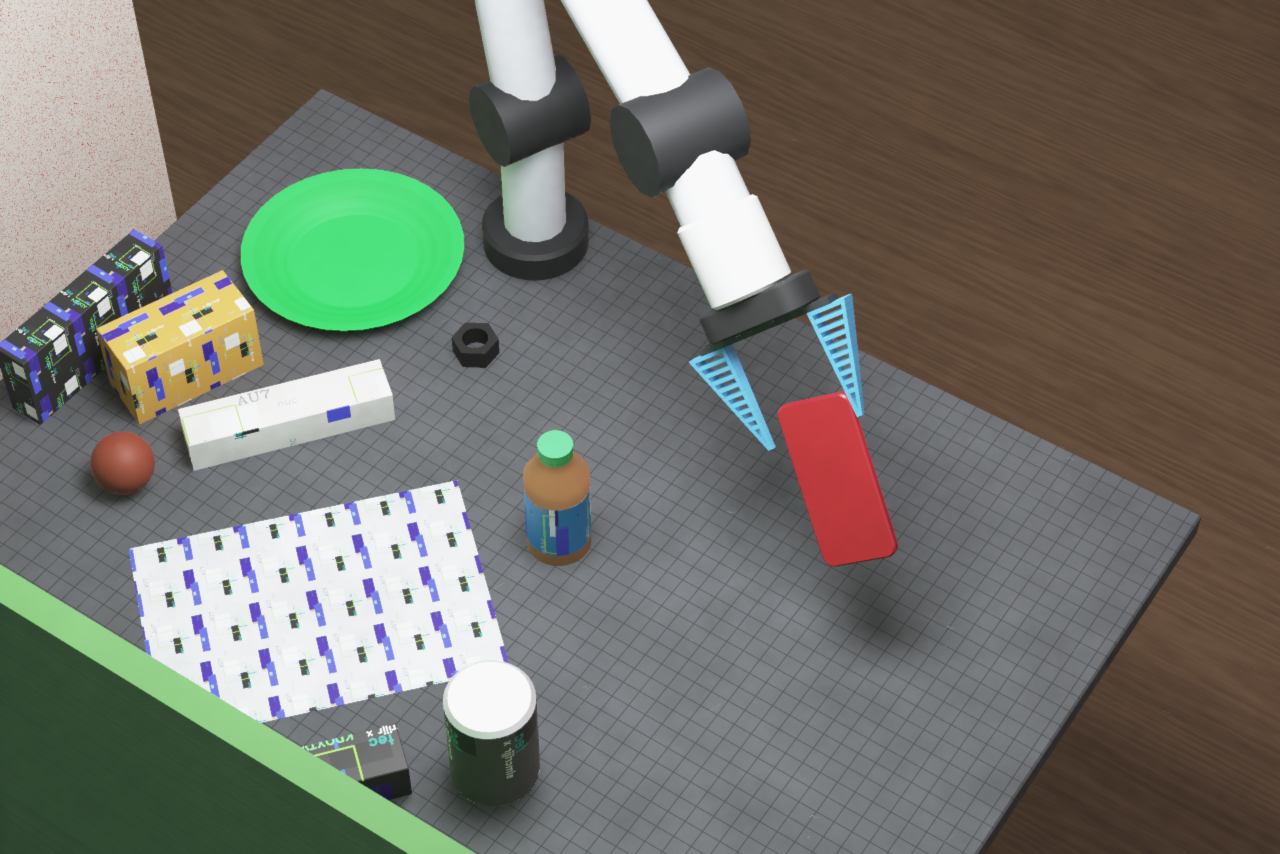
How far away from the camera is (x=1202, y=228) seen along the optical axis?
335.1 cm

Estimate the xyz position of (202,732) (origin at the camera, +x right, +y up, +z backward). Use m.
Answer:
(-0.244, -0.170, -1.380)

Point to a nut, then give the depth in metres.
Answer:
(475, 336), 2.341 metres

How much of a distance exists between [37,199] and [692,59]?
1.165 m

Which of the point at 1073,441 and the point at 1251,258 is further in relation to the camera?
the point at 1251,258

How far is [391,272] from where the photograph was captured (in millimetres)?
2400

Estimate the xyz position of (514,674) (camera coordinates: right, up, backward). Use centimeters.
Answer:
(-10.0, -19.7, -197.7)

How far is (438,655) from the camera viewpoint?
2.121 metres

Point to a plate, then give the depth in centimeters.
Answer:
(352, 249), 242.0 centimeters

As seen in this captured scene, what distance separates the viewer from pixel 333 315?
7.728ft

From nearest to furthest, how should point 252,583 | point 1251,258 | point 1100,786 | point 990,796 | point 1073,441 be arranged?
point 990,796 → point 252,583 → point 1100,786 → point 1073,441 → point 1251,258

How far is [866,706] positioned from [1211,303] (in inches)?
53.64

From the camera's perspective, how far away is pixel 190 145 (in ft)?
11.329

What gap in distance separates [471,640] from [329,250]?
48.5 cm

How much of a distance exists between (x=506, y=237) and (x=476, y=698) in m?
0.582

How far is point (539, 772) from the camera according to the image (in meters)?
2.042

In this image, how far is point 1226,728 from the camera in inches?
111.99

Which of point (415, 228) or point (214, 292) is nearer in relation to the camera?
point (214, 292)

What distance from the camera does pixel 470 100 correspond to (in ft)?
7.526
